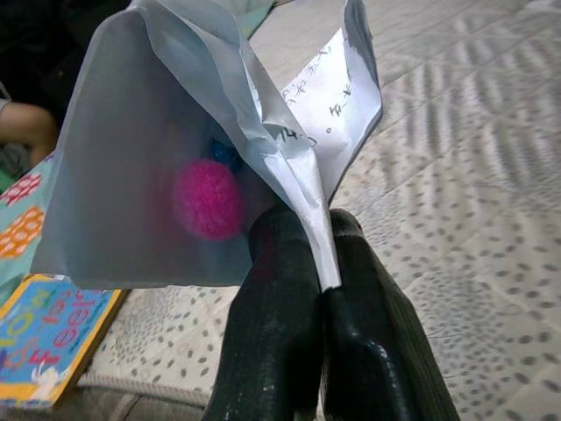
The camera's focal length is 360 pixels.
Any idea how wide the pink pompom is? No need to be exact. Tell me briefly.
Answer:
In reality, the pink pompom is 2 cm wide.
